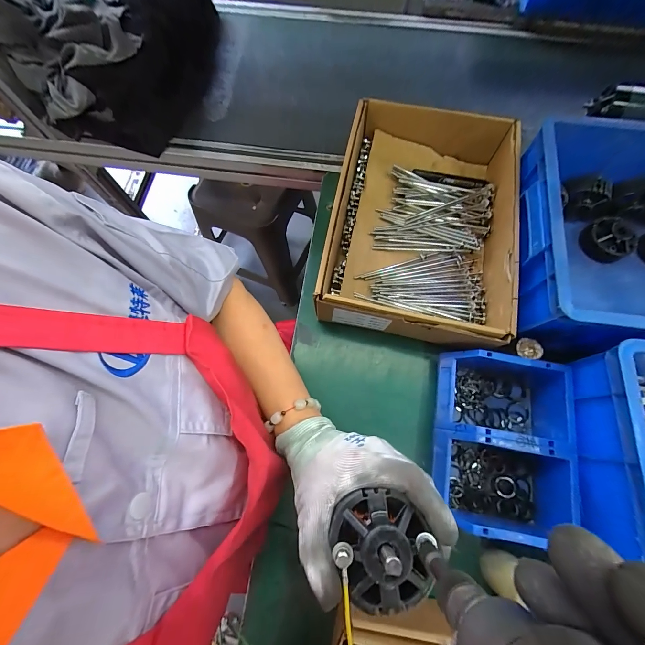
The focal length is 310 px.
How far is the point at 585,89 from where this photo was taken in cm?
86.5

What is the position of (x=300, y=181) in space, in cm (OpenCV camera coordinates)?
(-4.5, -28.7, 62.3)

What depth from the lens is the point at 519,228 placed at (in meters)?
0.433

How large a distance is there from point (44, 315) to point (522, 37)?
1.116 m

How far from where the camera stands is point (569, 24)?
0.704 meters

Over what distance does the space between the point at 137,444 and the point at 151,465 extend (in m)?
0.023

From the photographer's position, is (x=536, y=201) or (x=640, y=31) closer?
(x=536, y=201)

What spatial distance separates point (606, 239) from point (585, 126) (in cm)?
17.7

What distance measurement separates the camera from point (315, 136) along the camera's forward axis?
79.2cm

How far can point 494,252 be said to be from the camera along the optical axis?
0.482 m

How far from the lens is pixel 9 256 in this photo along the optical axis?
156mm

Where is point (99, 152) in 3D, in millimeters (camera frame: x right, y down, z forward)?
(-468, -357, 640)

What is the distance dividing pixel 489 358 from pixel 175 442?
381 mm

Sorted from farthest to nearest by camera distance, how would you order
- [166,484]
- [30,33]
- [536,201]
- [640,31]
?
1. [640,31]
2. [30,33]
3. [536,201]
4. [166,484]

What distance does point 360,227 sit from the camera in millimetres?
496

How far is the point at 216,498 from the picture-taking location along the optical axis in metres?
0.226

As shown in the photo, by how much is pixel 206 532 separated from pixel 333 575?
0.103 m

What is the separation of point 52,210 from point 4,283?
1.86 inches

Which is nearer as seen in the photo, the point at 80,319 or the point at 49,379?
the point at 49,379

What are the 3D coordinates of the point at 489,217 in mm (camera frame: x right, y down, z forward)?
(276, -174, 506)

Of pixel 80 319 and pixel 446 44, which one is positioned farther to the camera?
pixel 446 44

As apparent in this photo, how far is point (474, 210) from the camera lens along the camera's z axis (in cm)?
50.6

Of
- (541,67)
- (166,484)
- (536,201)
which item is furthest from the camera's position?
(541,67)
